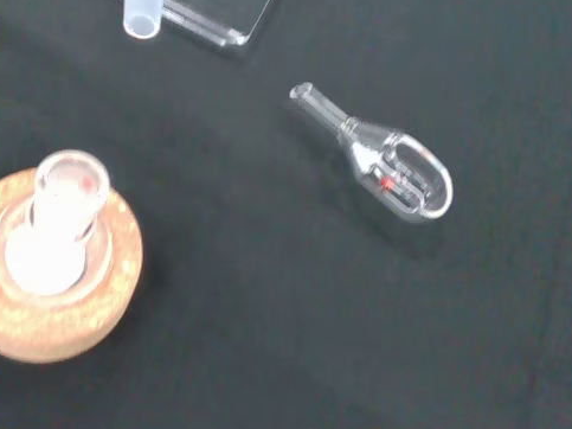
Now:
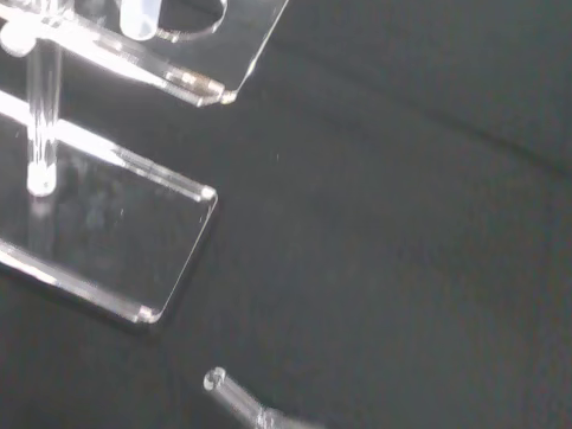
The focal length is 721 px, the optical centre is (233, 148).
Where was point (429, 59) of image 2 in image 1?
out of view
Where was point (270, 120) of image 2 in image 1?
out of view
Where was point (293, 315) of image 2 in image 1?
[369, 53]
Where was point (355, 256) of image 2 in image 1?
[427, 9]
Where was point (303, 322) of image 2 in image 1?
[379, 59]
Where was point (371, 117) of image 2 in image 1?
out of view
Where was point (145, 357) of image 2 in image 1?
[235, 73]
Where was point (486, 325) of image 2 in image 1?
[548, 76]
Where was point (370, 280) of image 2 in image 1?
[441, 30]
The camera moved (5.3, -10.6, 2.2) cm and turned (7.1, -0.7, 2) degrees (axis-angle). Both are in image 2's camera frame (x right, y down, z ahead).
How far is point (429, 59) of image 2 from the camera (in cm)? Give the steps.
In image 1: out of view, so can't triangulate
Depth ≈ 59.5 cm
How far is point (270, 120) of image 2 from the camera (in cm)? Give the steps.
In image 1: out of view, so can't triangulate
Depth ≈ 51.7 cm
